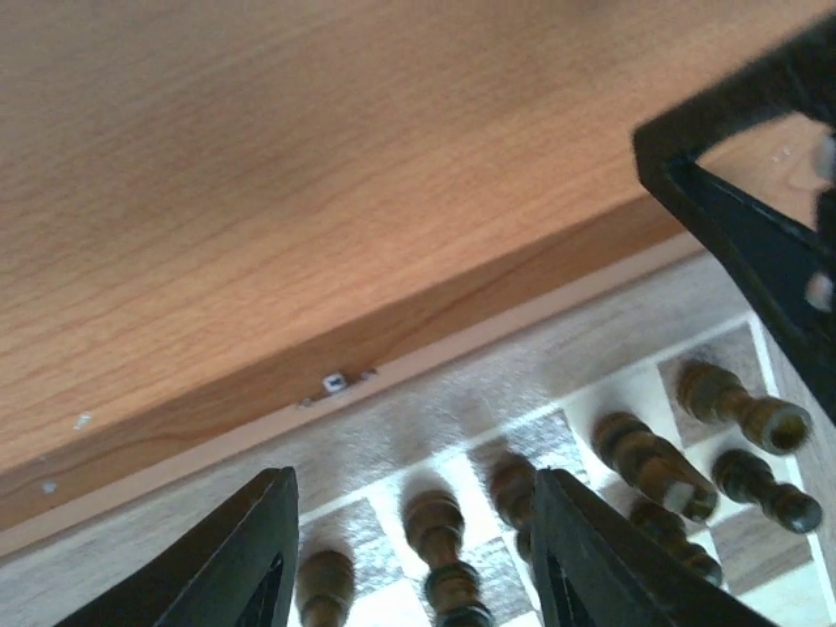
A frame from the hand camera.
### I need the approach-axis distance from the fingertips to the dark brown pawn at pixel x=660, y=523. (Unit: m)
Close to 0.038 meters.

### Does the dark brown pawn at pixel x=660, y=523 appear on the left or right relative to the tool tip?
Should be right.

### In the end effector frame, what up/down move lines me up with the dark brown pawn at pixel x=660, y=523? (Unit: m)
Approximately 0.046 meters down.

